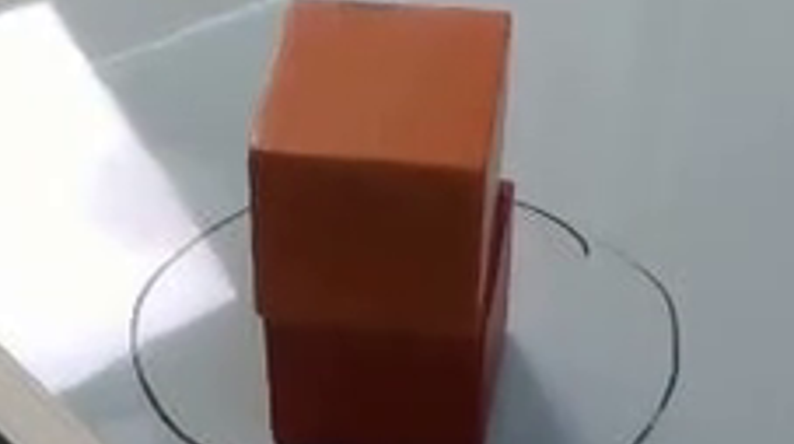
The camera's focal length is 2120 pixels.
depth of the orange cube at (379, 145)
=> About 428 mm.
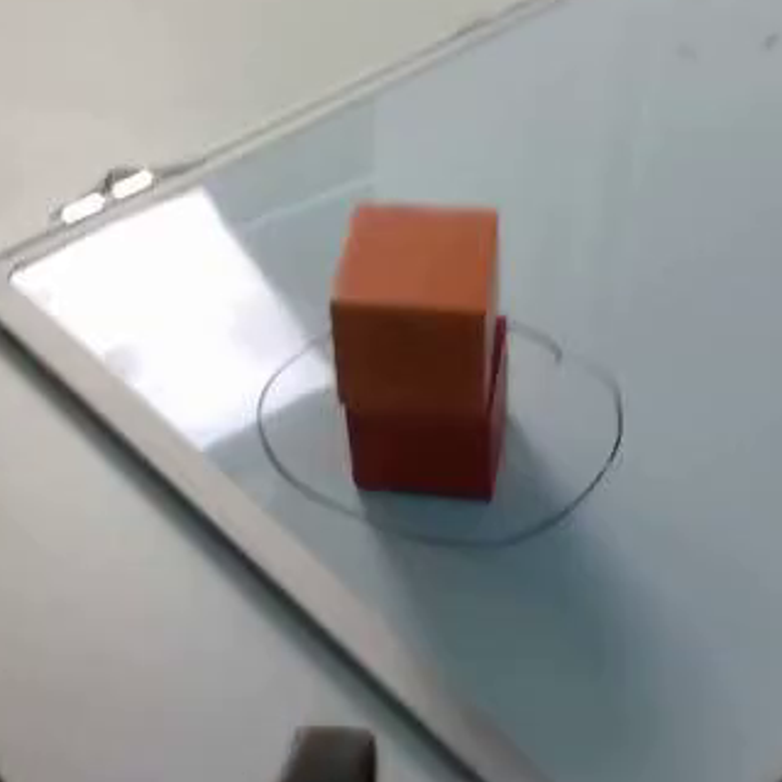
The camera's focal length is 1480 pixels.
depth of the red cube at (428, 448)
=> About 504 mm.
